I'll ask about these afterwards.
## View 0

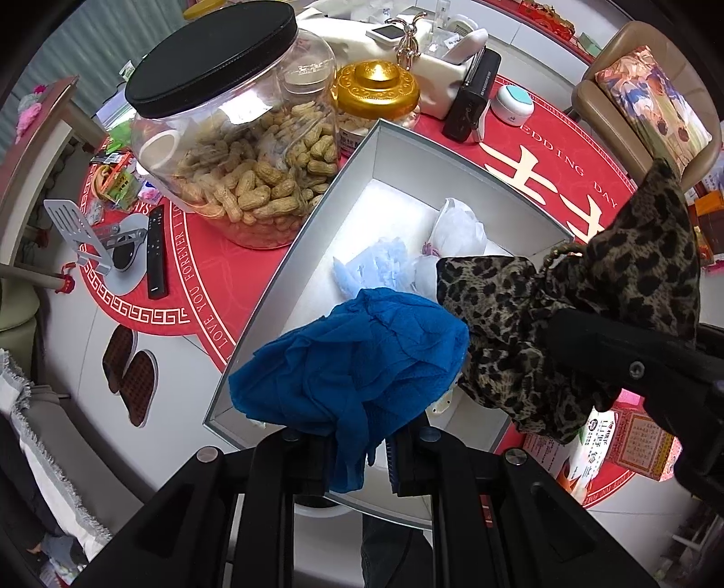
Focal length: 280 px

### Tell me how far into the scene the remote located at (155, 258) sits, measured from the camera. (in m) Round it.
That's 0.34 m.

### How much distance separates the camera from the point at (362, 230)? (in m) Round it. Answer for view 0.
I'd say 0.29 m.

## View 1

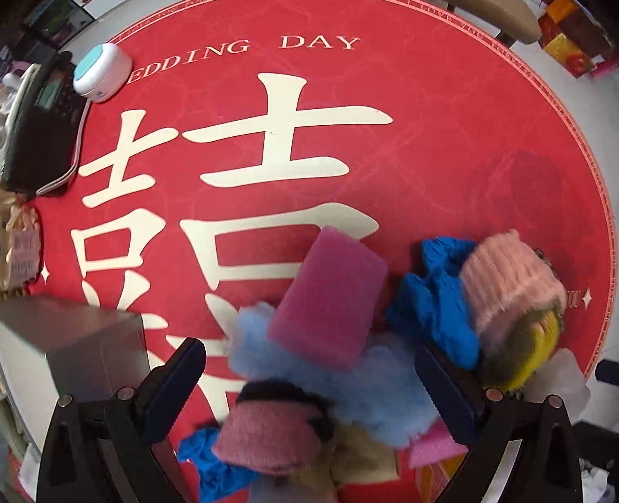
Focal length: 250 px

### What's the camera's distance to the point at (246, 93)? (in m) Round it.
Roughly 0.20 m from the viewpoint.

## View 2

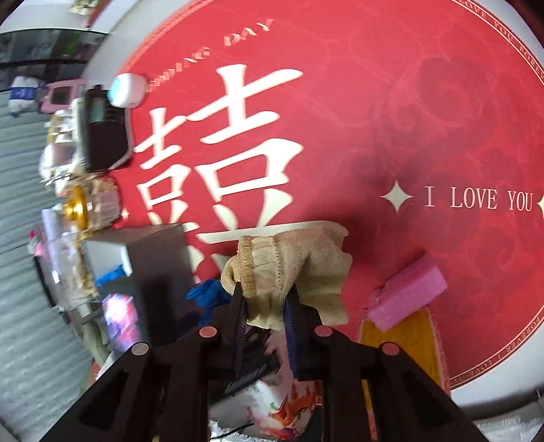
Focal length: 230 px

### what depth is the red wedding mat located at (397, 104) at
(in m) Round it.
It's roughly 0.16 m from the lens.

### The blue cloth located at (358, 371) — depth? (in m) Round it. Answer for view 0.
0.08 m or so.

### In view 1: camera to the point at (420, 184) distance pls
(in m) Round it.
About 0.20 m from the camera.

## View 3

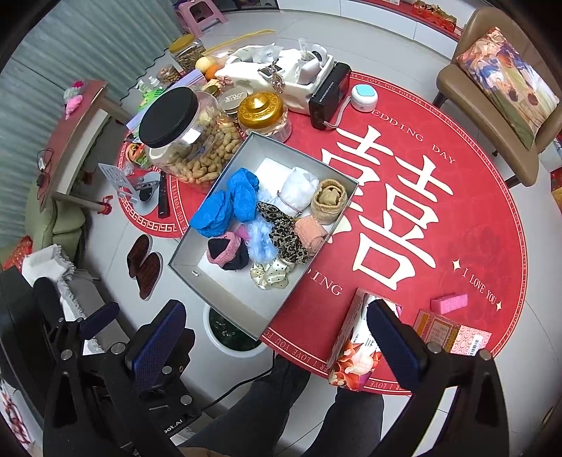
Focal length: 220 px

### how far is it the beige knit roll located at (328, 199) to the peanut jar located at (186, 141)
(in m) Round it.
Roughly 0.24 m.

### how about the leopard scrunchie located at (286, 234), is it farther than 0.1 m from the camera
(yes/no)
Yes.

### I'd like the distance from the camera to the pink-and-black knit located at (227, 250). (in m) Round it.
0.35 m or so.

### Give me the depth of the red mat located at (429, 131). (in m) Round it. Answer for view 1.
The red mat located at (429, 131) sits about 0.20 m away.

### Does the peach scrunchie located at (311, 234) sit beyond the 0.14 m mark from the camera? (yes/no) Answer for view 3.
Yes.

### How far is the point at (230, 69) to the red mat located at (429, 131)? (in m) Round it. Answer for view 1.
Close to 0.21 m.

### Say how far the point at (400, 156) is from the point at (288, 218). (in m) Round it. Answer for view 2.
Looks like 0.13 m.

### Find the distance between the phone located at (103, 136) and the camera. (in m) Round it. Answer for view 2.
It's 0.29 m away.

